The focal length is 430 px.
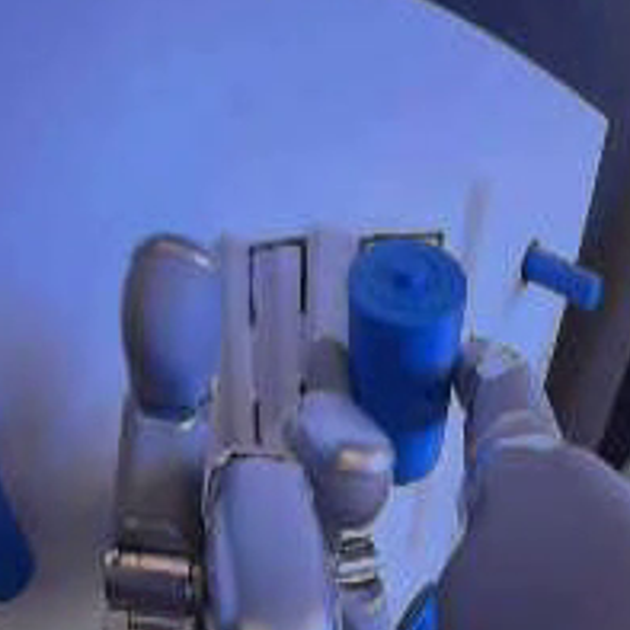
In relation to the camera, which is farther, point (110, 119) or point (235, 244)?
point (235, 244)

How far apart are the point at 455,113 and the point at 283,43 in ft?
0.268

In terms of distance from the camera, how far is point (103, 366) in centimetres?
10.4

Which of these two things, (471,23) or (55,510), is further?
(471,23)

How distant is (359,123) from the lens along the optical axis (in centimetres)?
13.9

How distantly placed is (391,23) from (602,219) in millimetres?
280

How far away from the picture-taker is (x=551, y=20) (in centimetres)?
19.4

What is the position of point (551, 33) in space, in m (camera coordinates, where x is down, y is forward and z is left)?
(-0.129, 0.197, -0.115)

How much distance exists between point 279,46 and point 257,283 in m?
0.053

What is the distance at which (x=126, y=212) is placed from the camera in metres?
0.101

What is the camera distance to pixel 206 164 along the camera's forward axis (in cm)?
11.1

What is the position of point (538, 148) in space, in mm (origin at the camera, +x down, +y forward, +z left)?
(-80, 214, -117)

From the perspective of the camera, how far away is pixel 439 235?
0.582 ft

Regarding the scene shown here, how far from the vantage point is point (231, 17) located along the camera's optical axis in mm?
105

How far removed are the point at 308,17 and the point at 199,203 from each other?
0.169ft

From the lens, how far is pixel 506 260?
222 mm

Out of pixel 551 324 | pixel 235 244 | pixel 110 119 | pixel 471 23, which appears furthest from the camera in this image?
pixel 551 324

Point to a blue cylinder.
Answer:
(404, 334)
